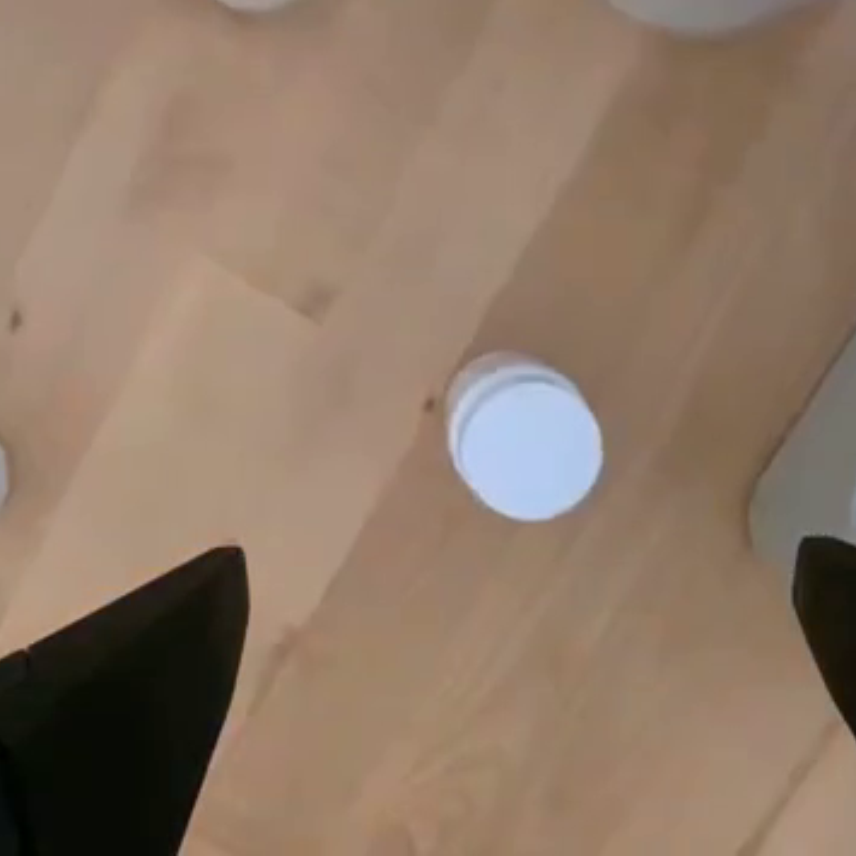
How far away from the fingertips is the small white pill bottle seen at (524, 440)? 8.5 cm.
